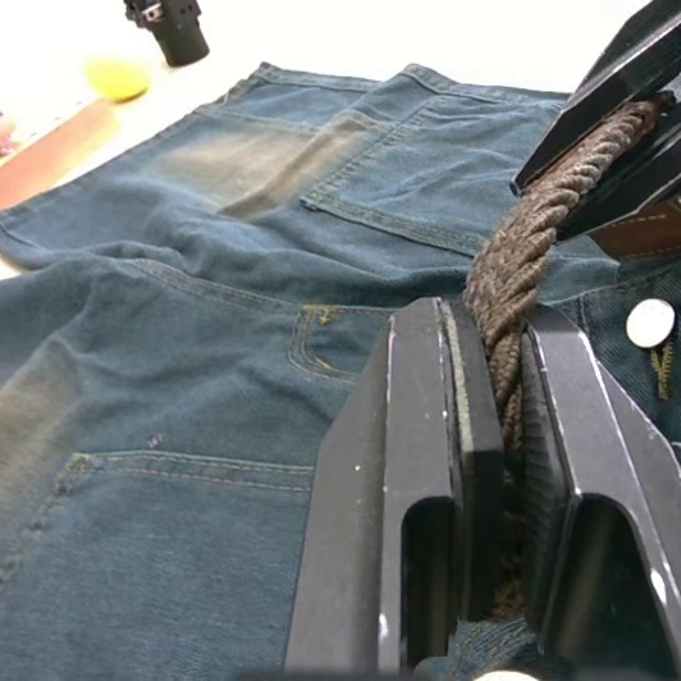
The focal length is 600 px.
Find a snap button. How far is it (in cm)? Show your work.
Pixel: (652, 316)
Opposite edges: (626, 323), (674, 323)
Size in the image = 674 - 626 = 48 px
Real size ≈ 1.6 cm
Distance from the camera = focal length * real size / size in the image = 600 * 1.6 / 48 = 20.0 cm
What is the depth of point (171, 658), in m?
0.178
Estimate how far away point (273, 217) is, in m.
0.355
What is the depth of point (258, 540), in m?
0.202
